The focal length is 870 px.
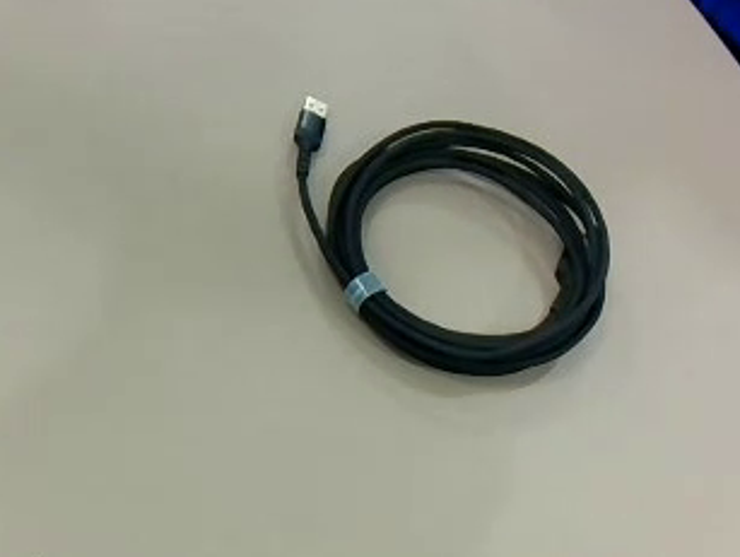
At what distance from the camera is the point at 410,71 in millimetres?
495

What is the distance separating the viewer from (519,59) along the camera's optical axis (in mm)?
528

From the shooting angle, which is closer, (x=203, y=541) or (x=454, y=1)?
(x=203, y=541)

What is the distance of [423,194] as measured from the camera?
0.443 meters

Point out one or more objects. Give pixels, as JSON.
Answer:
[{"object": "coiled cable", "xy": [584, 264]}, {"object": "small band", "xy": [357, 292]}]

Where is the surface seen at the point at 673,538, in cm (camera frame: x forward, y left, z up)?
(37.1, -14.1, -11.5)

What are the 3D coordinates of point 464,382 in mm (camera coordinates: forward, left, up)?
(387, -42, -46)

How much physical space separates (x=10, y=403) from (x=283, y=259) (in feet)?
0.455

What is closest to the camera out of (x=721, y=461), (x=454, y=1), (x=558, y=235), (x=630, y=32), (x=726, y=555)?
(x=726, y=555)

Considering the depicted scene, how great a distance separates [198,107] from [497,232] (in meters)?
0.165

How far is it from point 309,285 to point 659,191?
0.229 metres

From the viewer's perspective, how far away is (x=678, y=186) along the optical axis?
19.79 inches

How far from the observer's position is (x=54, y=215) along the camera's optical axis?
1.251 ft

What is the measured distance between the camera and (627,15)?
0.597 m

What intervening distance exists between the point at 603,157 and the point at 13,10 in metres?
0.347

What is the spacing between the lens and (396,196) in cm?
43.8

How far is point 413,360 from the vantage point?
15.20 inches

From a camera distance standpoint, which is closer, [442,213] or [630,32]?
[442,213]
